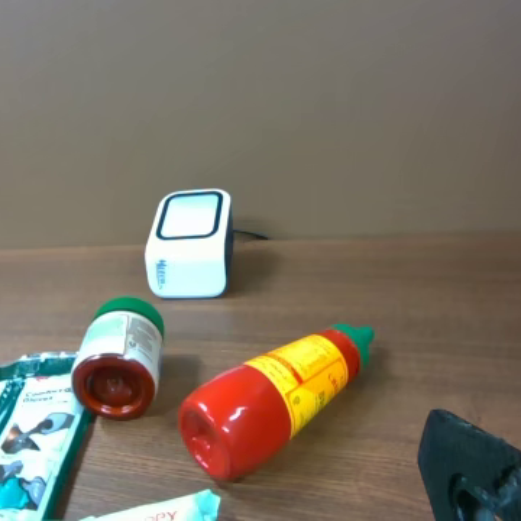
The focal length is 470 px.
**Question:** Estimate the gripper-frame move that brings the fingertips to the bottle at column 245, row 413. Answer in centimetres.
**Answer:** right by 2.9 centimetres; down by 12.6 centimetres; forward by 14.2 centimetres

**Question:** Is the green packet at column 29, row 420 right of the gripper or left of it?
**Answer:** left

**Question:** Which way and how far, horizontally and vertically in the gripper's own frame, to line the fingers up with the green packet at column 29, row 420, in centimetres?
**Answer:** left by 12.7 centimetres; down by 18.9 centimetres

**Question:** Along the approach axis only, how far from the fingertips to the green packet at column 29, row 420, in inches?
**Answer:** 7.9 inches

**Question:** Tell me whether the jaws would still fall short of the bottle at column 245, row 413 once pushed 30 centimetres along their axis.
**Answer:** nope

